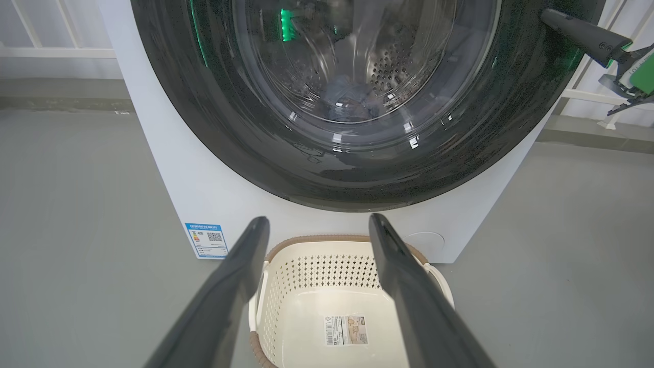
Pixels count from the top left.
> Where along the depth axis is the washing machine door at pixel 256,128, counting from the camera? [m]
0.305 meters
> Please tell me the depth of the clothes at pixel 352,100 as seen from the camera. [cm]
33.1 centimeters
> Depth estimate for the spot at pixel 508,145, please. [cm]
30.6 centimeters
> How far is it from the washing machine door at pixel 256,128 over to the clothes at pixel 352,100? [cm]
13.1 centimeters
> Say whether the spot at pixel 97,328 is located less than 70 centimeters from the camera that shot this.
yep
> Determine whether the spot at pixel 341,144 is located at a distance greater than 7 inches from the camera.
yep
